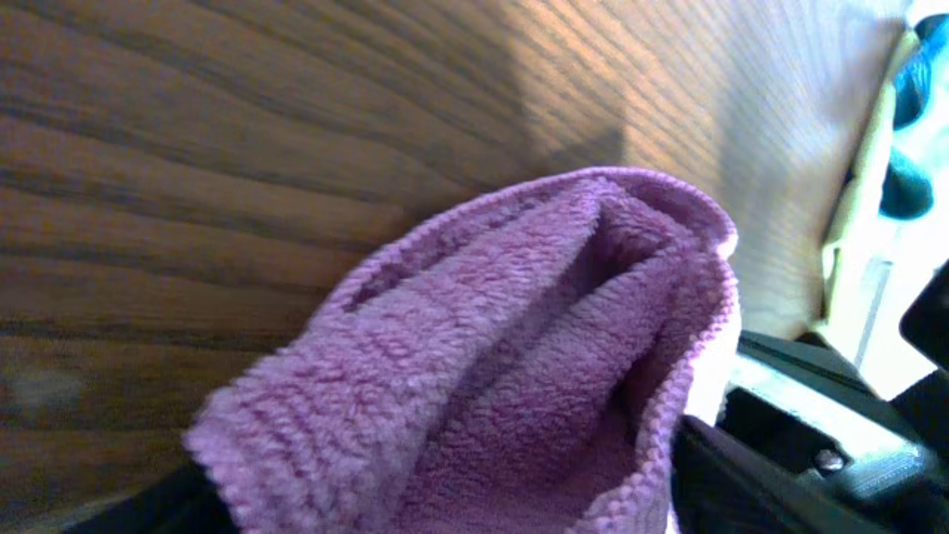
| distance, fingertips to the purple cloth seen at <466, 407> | 0.009 m |
